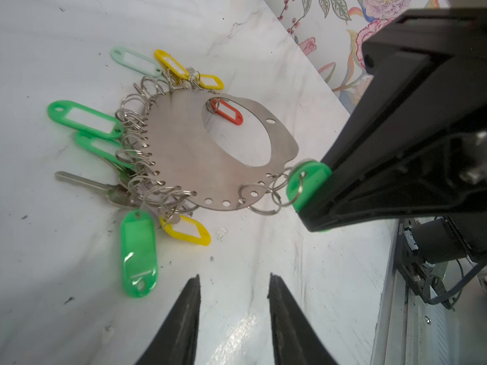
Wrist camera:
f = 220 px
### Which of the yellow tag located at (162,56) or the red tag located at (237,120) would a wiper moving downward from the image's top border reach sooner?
The yellow tag.

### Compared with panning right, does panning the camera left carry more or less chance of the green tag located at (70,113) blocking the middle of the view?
More.

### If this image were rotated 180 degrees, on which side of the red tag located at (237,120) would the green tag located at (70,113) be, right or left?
Right.

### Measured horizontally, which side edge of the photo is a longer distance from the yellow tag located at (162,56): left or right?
Right.

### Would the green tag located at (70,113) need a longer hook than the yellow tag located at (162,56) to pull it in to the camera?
No.

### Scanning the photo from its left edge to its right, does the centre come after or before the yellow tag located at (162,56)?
After.

